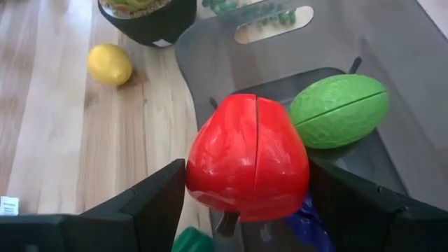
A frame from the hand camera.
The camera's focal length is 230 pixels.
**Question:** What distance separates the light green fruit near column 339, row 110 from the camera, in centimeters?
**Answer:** Approx. 14.0 cm.

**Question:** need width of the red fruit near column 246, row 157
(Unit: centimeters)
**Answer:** Approx. 5.1 cm.

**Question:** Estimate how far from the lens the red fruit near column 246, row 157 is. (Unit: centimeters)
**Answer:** Approx. 8.7 cm.

